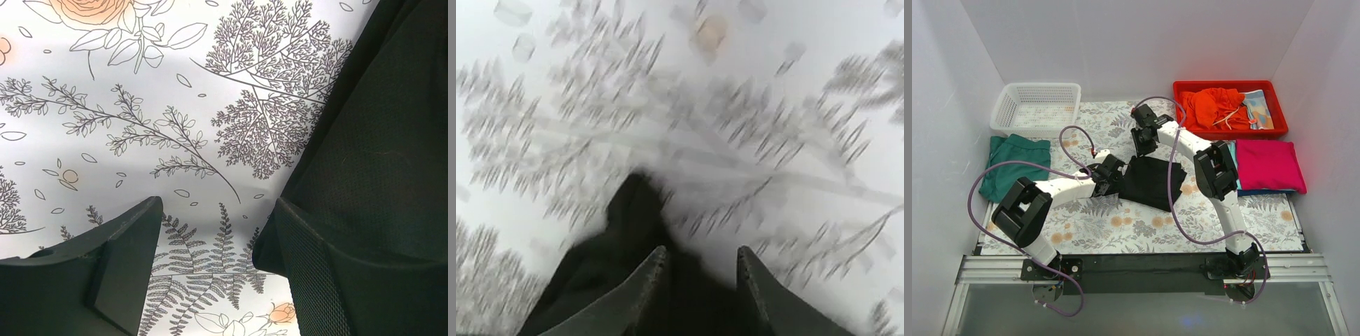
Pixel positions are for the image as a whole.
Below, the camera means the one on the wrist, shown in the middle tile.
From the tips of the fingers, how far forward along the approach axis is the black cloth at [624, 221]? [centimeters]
1.7 cm
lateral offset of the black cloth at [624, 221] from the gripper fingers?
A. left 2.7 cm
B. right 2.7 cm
A.
